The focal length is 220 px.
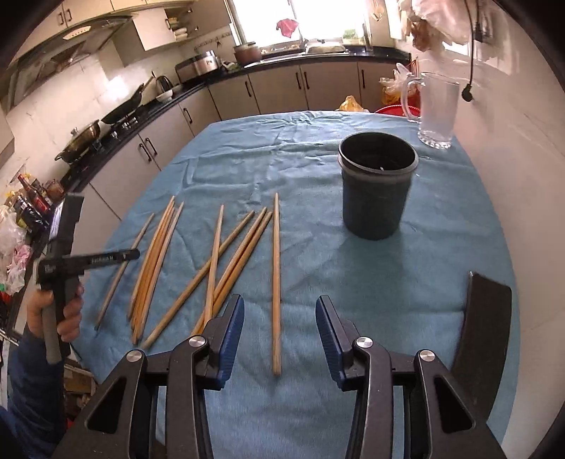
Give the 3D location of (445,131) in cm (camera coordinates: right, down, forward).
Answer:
(33.2, -22.4, 29.0)

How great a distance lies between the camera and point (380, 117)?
41.8cm

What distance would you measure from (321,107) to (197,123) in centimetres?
88.2

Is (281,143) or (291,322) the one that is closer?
(291,322)

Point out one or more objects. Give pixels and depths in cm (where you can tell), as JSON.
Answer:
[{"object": "lone chopstick", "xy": [276, 282], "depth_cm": 22.7}, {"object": "blue cloth", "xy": [441, 219], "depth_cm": 22.8}, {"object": "black cup", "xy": [376, 183], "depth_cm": 17.0}, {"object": "glass mug", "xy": [436, 109]}]

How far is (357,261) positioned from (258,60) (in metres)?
1.939

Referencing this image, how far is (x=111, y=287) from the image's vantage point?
0.904 feet

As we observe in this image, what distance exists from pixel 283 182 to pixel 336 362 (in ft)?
0.964

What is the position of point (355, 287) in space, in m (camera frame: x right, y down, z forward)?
(0.078, 0.044, 0.209)

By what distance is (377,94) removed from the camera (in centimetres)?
103.4

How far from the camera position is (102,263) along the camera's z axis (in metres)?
0.204

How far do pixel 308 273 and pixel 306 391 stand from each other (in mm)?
122

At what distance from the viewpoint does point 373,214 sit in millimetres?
204

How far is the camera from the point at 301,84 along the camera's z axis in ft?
3.768

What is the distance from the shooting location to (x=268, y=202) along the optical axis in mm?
309

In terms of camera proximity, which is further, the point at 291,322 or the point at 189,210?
the point at 189,210

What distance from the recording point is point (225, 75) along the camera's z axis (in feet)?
3.924

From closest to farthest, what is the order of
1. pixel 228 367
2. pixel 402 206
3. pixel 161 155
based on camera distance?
pixel 228 367, pixel 402 206, pixel 161 155
